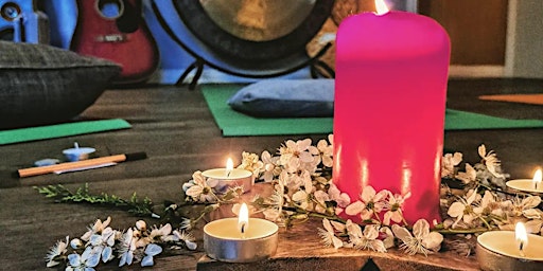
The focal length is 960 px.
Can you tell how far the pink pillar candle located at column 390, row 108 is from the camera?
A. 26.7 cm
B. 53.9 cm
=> B. 53.9 cm
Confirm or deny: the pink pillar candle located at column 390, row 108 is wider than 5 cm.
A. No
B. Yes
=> B. Yes
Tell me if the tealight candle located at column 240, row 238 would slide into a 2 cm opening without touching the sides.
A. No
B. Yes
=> A. No
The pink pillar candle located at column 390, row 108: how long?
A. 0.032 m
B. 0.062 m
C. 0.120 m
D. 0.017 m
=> C. 0.120 m
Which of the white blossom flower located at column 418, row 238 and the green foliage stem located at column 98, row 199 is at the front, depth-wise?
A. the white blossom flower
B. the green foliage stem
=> A. the white blossom flower
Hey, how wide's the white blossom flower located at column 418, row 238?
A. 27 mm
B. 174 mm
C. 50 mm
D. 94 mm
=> A. 27 mm
